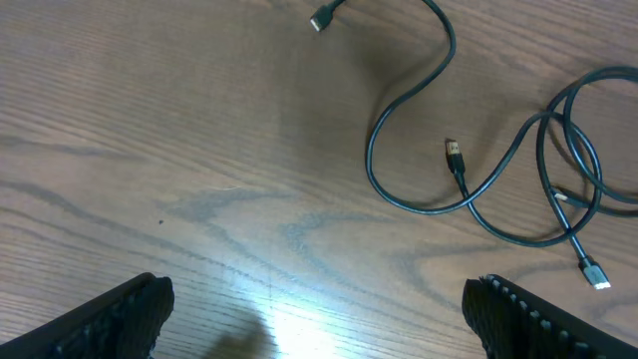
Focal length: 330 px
The left/right gap between the gripper fingers and the plug located at (590, 267) measures 0.264 m to the right.
The forward distance from the fingertips along the gripper's axis to the plug located at (590, 267) is 0.174 m.
